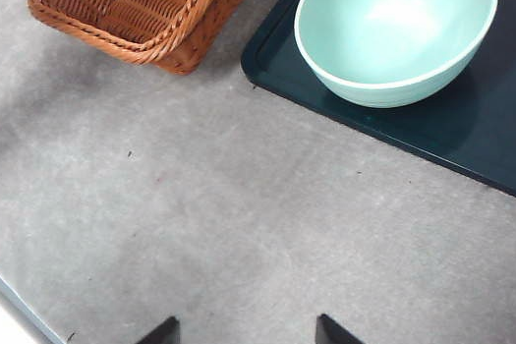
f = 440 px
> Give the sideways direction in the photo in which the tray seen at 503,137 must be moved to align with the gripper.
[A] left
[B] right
A
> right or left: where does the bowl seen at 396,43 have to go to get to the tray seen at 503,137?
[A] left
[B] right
B
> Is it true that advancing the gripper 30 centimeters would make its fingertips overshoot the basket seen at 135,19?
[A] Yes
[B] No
B
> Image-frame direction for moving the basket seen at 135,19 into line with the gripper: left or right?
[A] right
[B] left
A
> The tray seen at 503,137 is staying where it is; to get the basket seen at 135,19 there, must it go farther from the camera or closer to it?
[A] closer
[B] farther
A
